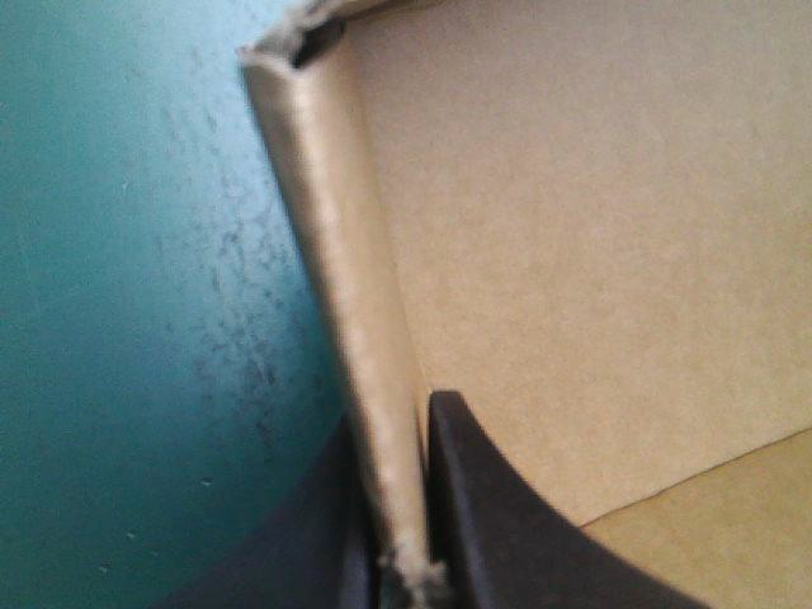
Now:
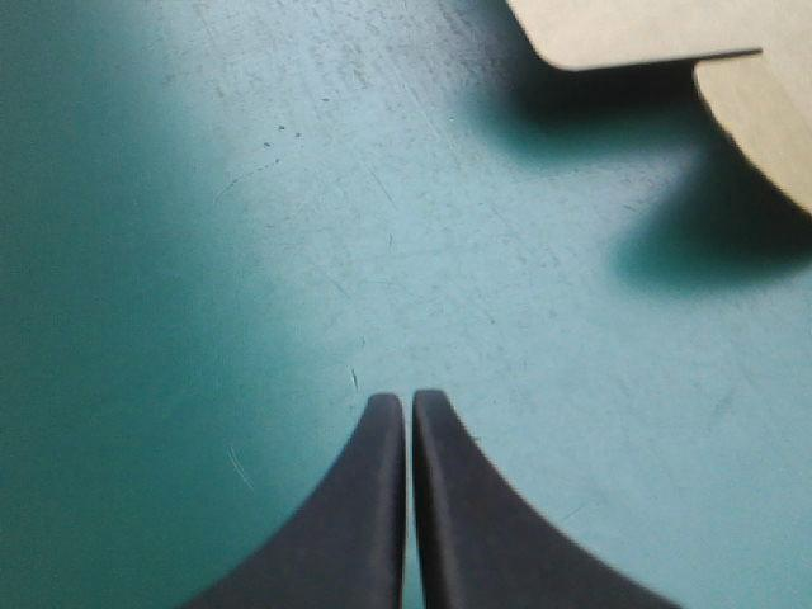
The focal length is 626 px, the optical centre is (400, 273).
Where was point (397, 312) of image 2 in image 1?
out of view
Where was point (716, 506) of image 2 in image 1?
out of view
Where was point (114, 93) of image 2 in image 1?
out of view
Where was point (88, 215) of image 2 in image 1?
out of view
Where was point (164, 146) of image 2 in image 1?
out of view
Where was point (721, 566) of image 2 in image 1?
out of view
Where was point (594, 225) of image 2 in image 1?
out of view
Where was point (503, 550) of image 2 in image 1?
on the gripper
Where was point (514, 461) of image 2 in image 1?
out of view
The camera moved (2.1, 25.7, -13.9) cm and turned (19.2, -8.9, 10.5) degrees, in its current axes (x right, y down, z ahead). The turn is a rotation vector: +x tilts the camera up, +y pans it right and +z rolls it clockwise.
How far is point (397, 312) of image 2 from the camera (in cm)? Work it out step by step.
Same point in image 1: out of view, so can't triangulate
Depth ≈ 26.9 cm
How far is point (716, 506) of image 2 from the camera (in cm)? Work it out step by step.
Same point in image 1: out of view, so can't triangulate
Depth ≈ 22.4 cm
